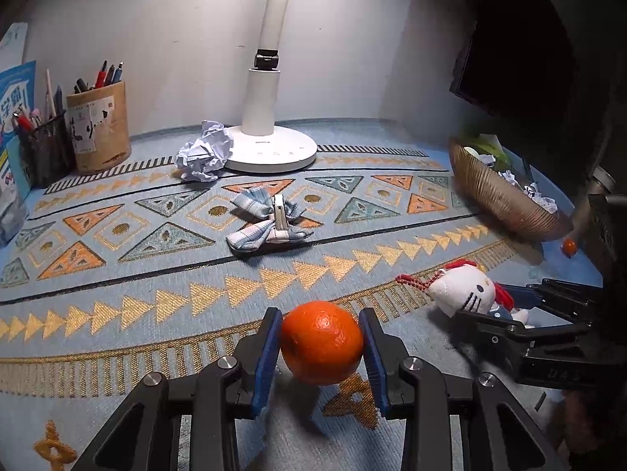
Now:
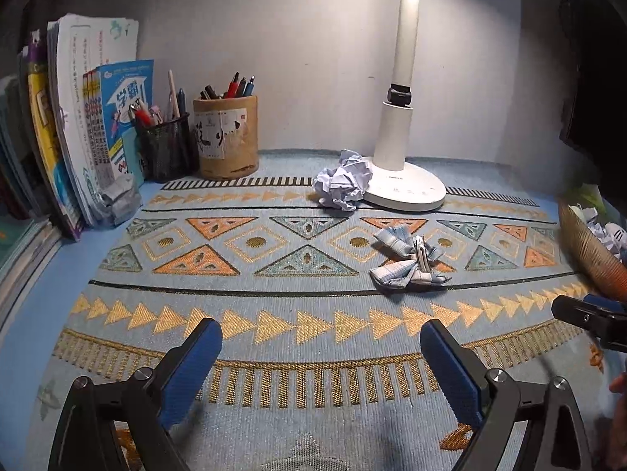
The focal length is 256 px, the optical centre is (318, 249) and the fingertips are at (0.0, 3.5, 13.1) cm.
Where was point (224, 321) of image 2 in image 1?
[95, 313]
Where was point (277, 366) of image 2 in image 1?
[142, 349]
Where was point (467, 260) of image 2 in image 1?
[337, 213]
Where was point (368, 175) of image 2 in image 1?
[228, 142]
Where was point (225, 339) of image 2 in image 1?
[96, 331]
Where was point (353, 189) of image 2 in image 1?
[211, 159]
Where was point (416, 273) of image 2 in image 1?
[271, 232]
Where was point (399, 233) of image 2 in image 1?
[258, 195]
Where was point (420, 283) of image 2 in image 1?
[277, 242]
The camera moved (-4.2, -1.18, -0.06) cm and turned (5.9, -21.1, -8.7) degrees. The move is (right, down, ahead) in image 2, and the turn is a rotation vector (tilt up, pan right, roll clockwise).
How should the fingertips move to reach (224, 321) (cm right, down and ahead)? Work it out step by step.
Match in image 1: (95, 313)
Lens distortion: significant, but it mostly cancels in the depth
With the camera's turn undone = (95, 313) rotated by (-5.9, 21.1, 8.7) degrees = (215, 303)
Shift in y = 303 - 321 = -18 px
Pixels from centre = 303 - 249 = 54 px
Depth = (focal length · move down - pixels from centre · move ahead) / shift = (256 · (-1.18) - 54 · (-0.06)) / (-18) = (-302.08 - (-3.24)) / (-18) = -298.84 / (-18) = 16.6 cm
Right of the camera ≈ -6.6 cm
Down from the camera ≈ 5.1 cm
From the fingertips = (right, down, depth) - fingertips = (-6.6, 5.1, 16.6) - (0.0, 3.5, 13.1) = (-6.6, 1.6, 3.5) cm
Between the fingers? no
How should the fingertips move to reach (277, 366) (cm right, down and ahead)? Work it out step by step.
Match in image 1: (142, 349)
Lens distortion: too large to triangulate
Estimated depth ≈ 14.6 cm
Right of the camera ≈ -2.5 cm
Down from the camera ≈ 7.3 cm
From the fingertips = (right, down, depth) - fingertips = (-2.5, 7.3, 14.6) - (0.0, 3.5, 13.1) = (-2.5, 3.8, 1.5) cm
Between the fingers? no
